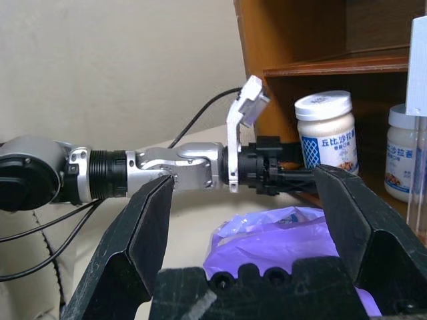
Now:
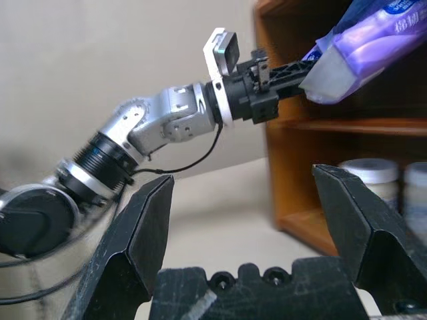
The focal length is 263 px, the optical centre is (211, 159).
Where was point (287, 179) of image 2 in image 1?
[270, 127]
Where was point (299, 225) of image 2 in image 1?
hidden
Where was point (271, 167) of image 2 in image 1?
hidden
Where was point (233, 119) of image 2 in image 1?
moved
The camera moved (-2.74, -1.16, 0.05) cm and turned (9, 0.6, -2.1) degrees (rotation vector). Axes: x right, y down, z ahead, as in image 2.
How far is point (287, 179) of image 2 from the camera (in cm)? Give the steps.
Match in image 1: (270, 127)
Lens distortion: small
Without the rotation = (270, 127) rotated by (-9, -0.6, 2.1) degrees = (267, 171)
Disparity in x = 267 − 287 = -20 px
Pixels from centre = 267 − 211 = 56 px
Depth = (focal length × move right − pixels from centre × move ahead) ÷ disparity = (263 × (-2.74) − 56 × 0.05) ÷ (-20) = (-720.62 − 2.8) ÷ (-20) = -723.42 ÷ (-20) = 36.2 cm
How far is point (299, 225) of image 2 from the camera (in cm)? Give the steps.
Match in image 1: hidden, so can't triangulate
Depth ≈ 34.2 cm
